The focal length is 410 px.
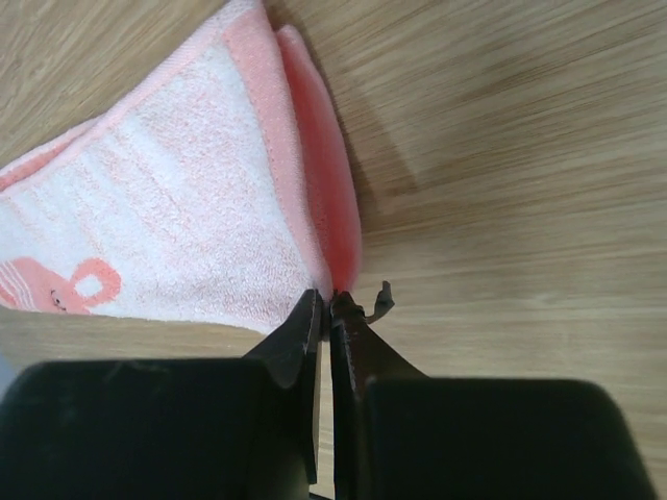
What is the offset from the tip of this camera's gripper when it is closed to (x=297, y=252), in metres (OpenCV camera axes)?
(-0.013, -0.017, 0.027)

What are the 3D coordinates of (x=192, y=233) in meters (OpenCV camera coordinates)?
(-0.075, -0.008, 0.214)

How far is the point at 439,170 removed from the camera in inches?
5.30

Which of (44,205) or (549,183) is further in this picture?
(44,205)

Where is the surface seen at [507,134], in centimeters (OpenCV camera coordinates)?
(5.0, -3.4, 11.9)

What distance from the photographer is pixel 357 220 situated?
15.6cm

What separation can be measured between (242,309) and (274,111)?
0.377 feet

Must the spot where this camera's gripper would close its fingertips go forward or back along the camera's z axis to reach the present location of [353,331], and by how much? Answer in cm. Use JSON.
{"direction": "back", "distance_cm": 4.7}

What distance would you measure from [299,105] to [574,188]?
0.09 meters

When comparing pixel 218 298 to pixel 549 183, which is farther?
pixel 218 298

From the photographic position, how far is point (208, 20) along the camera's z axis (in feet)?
0.48

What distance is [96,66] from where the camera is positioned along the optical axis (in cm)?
19.4

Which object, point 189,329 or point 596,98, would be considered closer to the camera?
point 596,98

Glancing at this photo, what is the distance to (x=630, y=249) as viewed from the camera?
118 millimetres

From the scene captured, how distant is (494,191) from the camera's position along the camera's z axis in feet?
0.42

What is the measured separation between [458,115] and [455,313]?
0.250 feet

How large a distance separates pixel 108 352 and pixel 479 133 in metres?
0.40

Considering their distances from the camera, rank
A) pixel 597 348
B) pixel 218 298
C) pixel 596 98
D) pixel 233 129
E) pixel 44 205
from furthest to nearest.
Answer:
pixel 44 205, pixel 218 298, pixel 233 129, pixel 597 348, pixel 596 98

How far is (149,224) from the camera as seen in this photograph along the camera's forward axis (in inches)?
9.06

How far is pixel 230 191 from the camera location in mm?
184

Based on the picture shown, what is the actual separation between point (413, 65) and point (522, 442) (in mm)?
116

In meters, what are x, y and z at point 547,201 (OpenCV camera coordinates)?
(0.064, -0.015, 0.123)

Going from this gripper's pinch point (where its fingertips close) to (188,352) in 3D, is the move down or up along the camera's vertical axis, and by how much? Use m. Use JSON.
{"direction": "down", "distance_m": 0.058}

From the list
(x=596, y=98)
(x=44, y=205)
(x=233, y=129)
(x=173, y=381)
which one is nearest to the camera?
(x=173, y=381)

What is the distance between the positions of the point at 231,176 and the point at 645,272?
6.06 inches

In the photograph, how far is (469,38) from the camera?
0.11 meters

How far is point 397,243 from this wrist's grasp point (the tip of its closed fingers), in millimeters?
35
